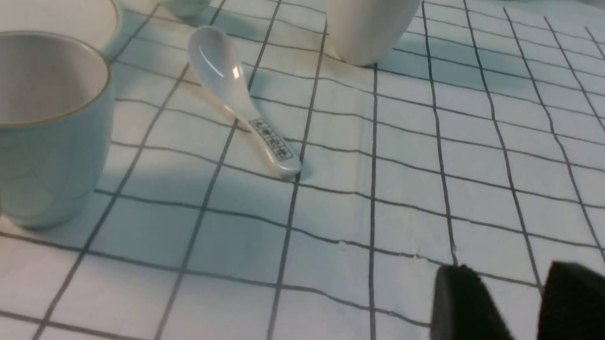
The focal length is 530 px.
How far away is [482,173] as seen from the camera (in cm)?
35.4

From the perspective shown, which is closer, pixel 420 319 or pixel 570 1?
pixel 420 319

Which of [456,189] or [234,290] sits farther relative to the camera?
[456,189]

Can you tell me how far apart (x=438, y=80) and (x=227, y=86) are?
0.180 m

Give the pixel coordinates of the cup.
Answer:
(23, 122)

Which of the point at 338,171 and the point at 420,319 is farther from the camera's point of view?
the point at 338,171

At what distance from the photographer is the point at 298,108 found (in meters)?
0.374

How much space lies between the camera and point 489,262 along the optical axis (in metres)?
0.297

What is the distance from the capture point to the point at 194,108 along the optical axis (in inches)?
13.98

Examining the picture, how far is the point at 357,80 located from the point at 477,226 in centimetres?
15.7

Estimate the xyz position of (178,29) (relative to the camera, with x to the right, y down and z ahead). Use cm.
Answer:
(-9.9, -11.3, 42.6)

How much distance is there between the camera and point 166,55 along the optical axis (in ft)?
1.297

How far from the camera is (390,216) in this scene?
0.310 meters

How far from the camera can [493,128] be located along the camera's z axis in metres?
0.396

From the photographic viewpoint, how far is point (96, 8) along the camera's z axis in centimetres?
39.9

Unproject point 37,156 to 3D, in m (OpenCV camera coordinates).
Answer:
(-0.107, -0.006, 0.218)

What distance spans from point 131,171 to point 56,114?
0.165 feet

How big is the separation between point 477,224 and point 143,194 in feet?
0.642
